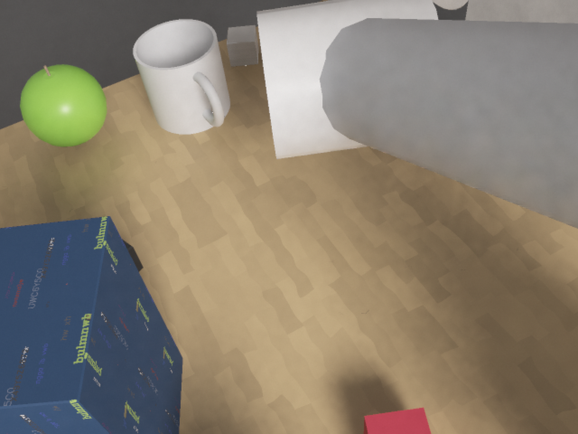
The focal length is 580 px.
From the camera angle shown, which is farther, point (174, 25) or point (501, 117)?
point (174, 25)

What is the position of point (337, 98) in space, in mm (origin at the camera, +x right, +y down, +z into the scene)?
(29, -72, 356)

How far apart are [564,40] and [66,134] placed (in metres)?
0.45

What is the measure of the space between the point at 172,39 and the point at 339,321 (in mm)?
337

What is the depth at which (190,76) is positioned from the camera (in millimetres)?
533

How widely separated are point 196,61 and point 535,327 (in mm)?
356

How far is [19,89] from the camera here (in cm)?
186.3

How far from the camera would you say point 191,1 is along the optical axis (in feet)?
6.90

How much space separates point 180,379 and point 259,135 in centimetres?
26.0

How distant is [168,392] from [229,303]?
97mm

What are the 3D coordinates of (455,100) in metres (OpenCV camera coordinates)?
(0.073, -0.051, 0.259)

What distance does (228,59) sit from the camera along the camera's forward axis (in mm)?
659

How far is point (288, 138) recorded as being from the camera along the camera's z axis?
0.39m

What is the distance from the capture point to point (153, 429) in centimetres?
33.5

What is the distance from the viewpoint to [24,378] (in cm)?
24.3

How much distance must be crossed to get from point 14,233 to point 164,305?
0.18m

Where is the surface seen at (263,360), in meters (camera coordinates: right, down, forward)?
(-0.019, 0.104, 0.423)

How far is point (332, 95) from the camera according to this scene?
360mm

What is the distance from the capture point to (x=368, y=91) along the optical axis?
0.32 metres
